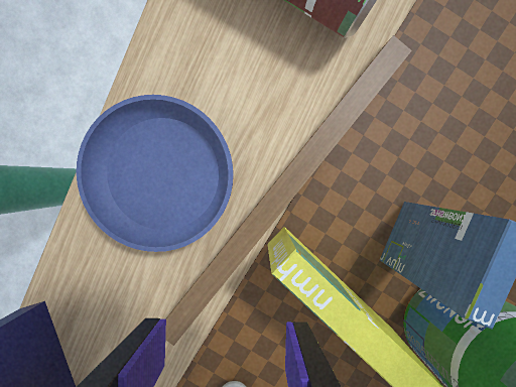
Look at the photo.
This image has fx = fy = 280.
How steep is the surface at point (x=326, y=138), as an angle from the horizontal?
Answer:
roughly 0°
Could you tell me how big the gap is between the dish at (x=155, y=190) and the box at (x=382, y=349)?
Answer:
roughly 0.040 metres
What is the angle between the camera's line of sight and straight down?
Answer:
roughly 3°
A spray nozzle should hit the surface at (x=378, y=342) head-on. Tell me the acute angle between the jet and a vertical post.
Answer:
roughly 0°
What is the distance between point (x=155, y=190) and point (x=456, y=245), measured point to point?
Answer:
roughly 0.191 metres
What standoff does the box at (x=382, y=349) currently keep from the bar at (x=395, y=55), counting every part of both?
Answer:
roughly 0.008 metres
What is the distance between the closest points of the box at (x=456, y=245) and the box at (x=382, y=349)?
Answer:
roughly 0.031 metres
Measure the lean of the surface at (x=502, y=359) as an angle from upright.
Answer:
roughly 0°
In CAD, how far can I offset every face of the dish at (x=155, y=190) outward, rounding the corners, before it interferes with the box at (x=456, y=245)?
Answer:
roughly 0.120 metres
